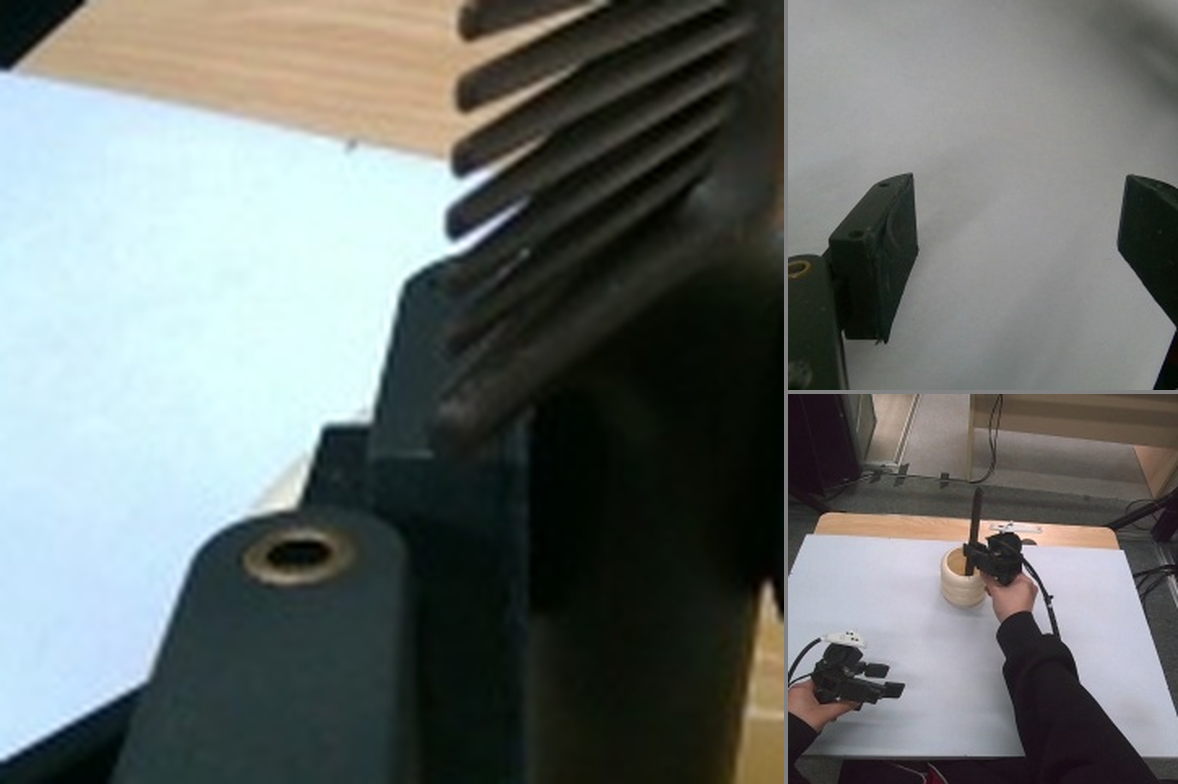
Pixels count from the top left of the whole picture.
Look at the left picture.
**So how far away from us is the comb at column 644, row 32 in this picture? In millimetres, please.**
79

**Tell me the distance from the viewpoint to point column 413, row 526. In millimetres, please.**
82

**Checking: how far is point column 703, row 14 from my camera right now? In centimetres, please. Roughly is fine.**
8

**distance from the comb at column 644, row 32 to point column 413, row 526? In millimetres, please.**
34

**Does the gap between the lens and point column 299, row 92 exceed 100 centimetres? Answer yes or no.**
no

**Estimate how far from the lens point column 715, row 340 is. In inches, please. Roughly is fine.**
4

